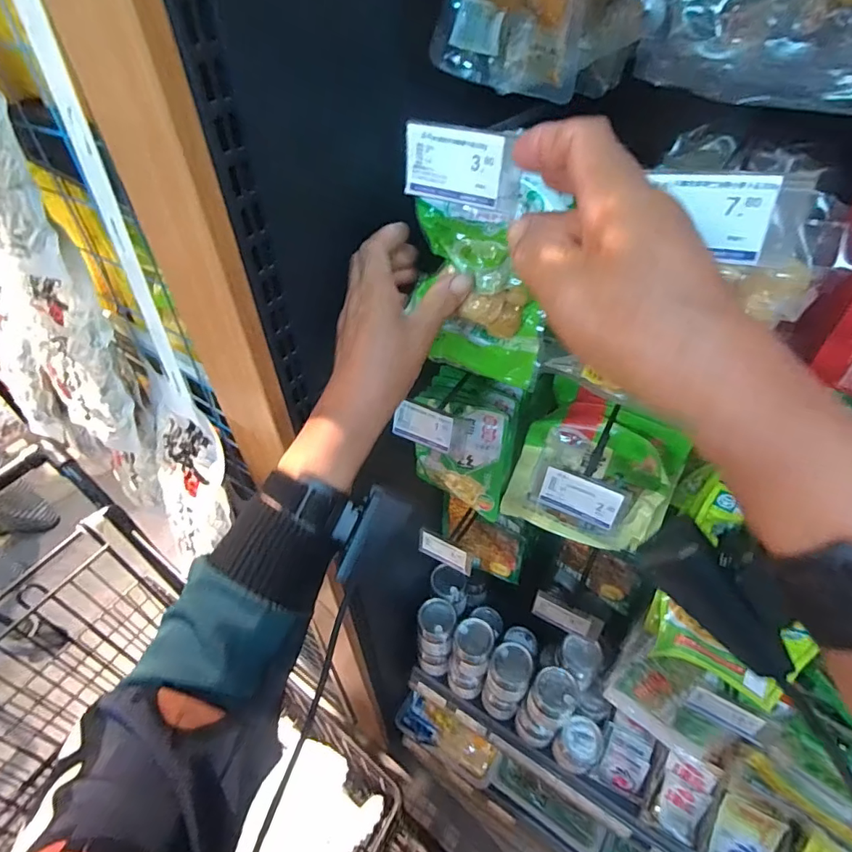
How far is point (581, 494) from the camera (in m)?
0.426
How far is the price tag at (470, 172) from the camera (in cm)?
31.0
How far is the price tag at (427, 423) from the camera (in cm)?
48.9
